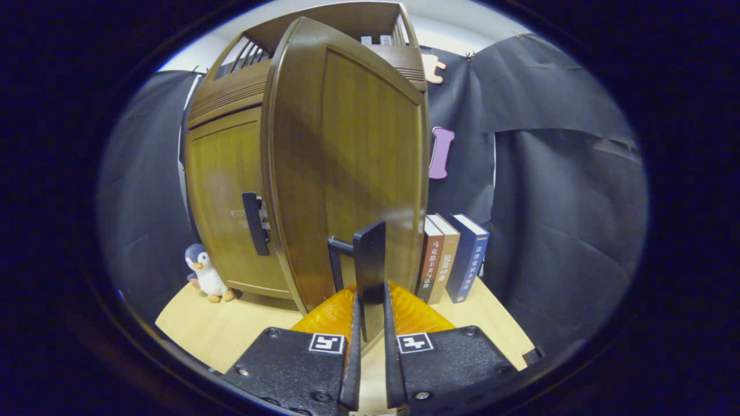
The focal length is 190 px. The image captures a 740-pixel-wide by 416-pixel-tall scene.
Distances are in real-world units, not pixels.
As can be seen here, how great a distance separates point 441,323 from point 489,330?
18.37 inches

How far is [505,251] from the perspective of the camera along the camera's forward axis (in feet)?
2.478

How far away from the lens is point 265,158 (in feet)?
0.327

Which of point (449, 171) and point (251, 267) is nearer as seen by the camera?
point (251, 267)

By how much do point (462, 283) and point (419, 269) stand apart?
14.7 centimetres

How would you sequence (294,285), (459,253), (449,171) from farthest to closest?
(449,171) → (459,253) → (294,285)

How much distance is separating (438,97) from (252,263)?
1.134 m

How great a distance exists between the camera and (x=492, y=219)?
3.019 feet

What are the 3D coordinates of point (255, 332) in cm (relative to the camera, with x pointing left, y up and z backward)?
(32.8, -38.3, -32.8)

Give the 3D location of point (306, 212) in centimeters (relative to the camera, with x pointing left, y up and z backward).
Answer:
(5.0, 0.0, -13.4)

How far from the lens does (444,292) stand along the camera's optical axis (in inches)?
20.91

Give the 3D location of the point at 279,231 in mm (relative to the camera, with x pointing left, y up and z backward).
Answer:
(65, -15, -117)

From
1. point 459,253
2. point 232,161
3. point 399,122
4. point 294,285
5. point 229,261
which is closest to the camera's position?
point 294,285

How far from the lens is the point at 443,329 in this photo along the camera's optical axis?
73 millimetres

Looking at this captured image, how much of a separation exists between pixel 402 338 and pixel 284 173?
0.427ft

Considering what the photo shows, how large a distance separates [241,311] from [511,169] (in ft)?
4.232

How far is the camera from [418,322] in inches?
3.24

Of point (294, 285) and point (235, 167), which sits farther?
point (235, 167)

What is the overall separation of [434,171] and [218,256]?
979 millimetres

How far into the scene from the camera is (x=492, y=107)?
68.1cm

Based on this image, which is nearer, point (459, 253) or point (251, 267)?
point (251, 267)

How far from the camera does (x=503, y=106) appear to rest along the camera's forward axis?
591mm

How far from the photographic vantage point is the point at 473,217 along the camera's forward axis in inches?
38.14
